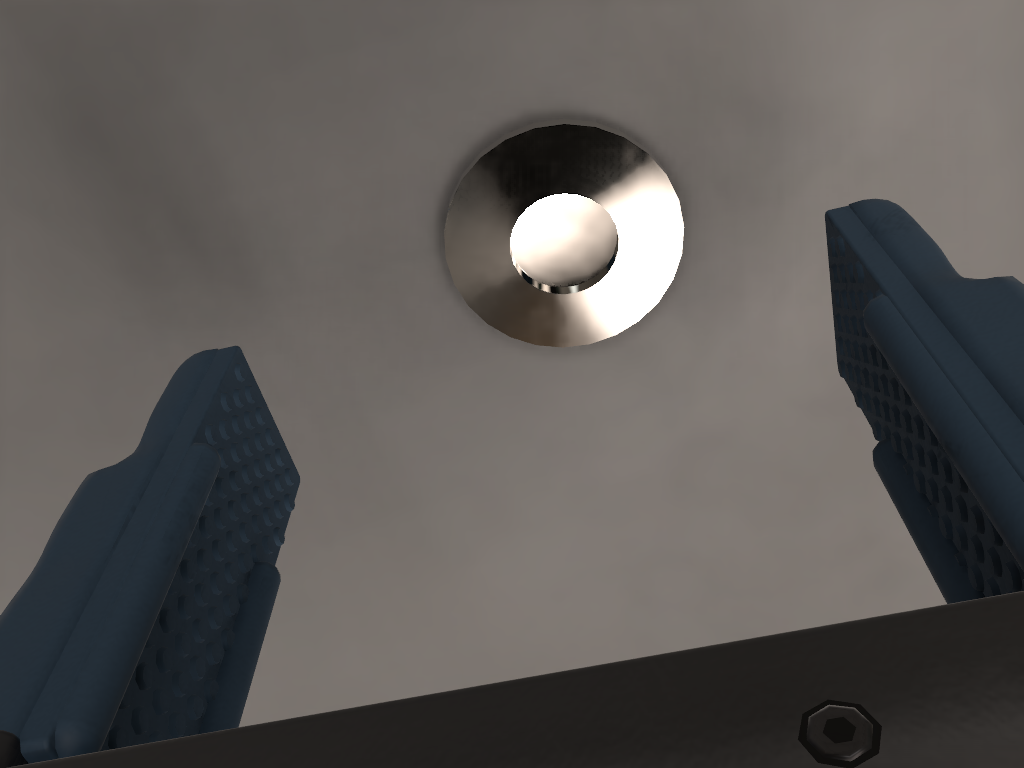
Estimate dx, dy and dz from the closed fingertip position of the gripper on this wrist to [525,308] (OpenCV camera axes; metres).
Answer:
(-0.002, -0.010, 0.030)

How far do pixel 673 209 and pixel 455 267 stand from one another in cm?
4.1

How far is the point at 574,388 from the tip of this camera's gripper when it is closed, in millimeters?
45

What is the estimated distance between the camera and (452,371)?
0.195m

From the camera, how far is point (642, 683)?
0.212 feet

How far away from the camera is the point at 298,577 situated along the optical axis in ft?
0.735

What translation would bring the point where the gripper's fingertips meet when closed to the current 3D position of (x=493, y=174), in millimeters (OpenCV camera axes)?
(-8, -32, 16)

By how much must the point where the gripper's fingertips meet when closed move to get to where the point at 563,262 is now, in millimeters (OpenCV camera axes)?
(5, -18, 28)

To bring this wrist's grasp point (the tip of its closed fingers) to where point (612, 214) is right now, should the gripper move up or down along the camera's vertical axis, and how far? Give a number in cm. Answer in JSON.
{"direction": "up", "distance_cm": 2.6}

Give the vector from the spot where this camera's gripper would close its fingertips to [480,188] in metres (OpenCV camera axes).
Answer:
(-0.010, -0.030, 0.018)

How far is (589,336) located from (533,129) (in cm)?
4.2

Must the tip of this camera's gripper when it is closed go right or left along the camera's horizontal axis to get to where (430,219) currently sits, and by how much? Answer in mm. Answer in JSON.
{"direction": "left", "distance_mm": 20}

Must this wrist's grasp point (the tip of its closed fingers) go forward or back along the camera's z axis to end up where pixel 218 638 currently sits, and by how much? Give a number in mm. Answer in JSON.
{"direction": "back", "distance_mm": 28}

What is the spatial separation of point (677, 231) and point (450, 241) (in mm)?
41

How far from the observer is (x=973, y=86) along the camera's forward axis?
0.165m

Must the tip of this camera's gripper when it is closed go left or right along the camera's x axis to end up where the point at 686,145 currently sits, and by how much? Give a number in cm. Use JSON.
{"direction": "right", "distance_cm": 2.6}

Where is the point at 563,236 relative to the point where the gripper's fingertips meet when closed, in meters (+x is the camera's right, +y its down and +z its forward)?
(0.005, -0.023, 0.026)

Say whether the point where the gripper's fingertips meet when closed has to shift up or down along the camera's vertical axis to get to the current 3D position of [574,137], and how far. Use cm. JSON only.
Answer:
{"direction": "up", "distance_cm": 3.8}

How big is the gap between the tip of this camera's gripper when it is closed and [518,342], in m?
0.038

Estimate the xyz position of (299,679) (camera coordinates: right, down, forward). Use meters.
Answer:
(-0.053, 0.074, 0.242)
